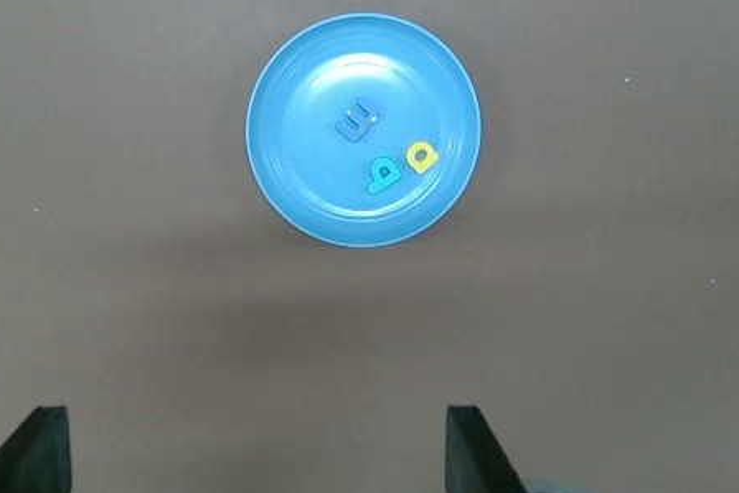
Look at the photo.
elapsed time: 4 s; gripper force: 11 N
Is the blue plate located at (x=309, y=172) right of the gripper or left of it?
right
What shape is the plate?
Round
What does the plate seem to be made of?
Shiny plastic
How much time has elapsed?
The elapsed time is 4 s.
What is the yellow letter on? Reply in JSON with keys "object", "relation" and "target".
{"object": "yellow letter", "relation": "on", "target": "blue plate"}
